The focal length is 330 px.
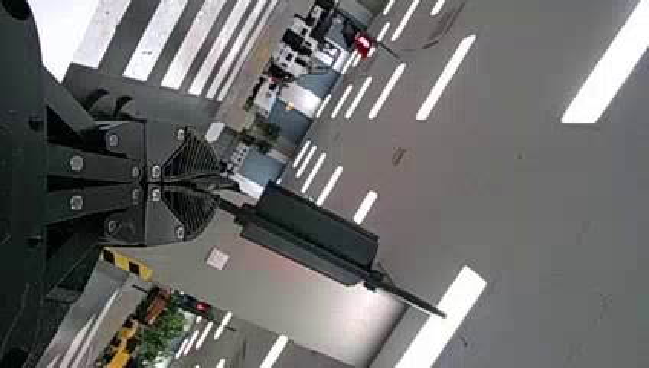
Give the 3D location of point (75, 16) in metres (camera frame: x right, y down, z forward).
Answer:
(-0.335, -0.223, 0.441)

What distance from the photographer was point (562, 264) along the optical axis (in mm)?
1745

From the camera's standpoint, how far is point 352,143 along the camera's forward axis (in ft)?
22.93

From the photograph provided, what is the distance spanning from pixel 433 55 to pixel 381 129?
55.28 inches

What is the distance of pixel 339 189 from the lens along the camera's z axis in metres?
6.18

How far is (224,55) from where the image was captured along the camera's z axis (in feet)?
14.62

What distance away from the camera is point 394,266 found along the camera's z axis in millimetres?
3223

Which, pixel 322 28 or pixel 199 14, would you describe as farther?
pixel 322 28

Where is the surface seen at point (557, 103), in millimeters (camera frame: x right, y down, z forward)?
(1673, -567, 2362)

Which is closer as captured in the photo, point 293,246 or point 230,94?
point 293,246

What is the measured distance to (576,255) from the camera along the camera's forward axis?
1.71 metres

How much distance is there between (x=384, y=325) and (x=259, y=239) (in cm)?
153.1

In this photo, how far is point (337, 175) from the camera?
22.138 ft

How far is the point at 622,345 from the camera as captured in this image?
1.36 m

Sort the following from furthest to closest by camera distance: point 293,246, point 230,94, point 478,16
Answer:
point 230,94
point 478,16
point 293,246

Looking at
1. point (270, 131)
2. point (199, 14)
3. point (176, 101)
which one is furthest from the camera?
point (270, 131)

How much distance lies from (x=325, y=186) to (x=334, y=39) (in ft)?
22.55

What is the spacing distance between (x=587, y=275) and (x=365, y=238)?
1.10m

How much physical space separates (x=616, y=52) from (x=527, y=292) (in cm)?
166.1

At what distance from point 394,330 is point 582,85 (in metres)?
2.27

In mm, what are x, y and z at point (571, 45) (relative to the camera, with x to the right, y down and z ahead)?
(1903, -1059, 2534)

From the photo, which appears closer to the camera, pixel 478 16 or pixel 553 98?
pixel 553 98

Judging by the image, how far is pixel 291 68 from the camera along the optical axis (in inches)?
375.86
